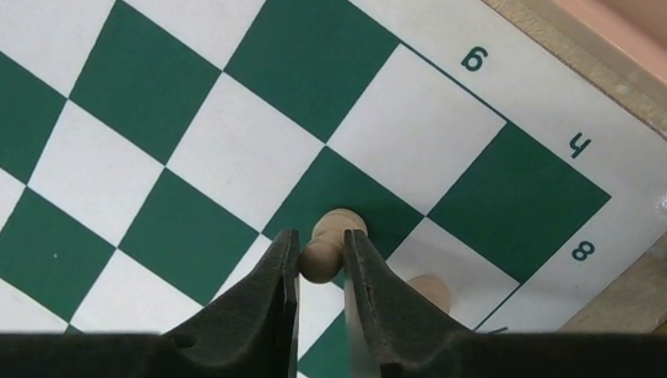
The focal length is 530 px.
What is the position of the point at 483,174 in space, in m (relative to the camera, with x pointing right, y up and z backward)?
(0.043, 0.004, -0.155)

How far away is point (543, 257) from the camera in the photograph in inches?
6.32

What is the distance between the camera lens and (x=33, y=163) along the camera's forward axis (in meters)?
0.17

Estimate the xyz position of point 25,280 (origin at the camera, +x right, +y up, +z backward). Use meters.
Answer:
(-0.113, -0.033, -0.192)

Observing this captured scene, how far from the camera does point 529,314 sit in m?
0.17

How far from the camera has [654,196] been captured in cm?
15.0

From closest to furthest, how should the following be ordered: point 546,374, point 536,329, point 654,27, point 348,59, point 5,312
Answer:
point 546,374 < point 654,27 < point 348,59 < point 536,329 < point 5,312

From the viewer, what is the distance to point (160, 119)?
6.42 inches

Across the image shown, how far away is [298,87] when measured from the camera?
15.4cm

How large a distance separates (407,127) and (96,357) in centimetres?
12.8

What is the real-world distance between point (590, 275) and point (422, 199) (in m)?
0.06

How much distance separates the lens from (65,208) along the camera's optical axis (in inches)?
7.04

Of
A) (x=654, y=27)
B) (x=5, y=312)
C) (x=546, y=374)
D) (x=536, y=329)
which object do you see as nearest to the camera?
(x=546, y=374)

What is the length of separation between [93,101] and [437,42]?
0.345 ft

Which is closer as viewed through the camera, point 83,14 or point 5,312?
point 83,14

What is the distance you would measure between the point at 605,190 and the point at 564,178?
12 mm

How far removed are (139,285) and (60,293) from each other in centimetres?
3.2

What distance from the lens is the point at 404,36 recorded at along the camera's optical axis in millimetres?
145

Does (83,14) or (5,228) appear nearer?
(83,14)

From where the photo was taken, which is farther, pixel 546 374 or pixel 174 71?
pixel 174 71

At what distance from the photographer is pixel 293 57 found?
0.495 feet

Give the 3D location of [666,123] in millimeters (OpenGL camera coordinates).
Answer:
(90, 18, -144)
